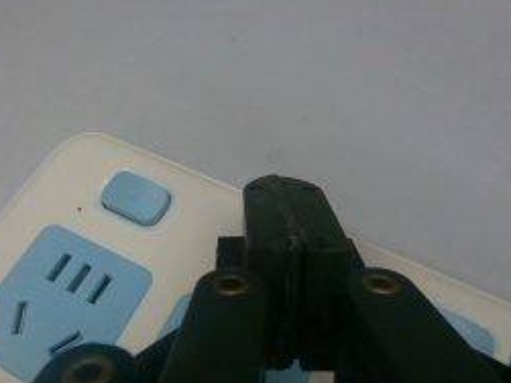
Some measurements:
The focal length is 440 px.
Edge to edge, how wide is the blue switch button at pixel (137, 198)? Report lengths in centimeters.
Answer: 1.1 centimeters
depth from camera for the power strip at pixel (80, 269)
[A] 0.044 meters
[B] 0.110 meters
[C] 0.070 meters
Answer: B
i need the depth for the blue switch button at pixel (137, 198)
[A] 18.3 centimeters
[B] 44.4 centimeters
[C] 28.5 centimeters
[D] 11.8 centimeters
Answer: D
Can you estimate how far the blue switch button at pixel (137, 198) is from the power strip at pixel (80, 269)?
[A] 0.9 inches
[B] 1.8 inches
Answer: A
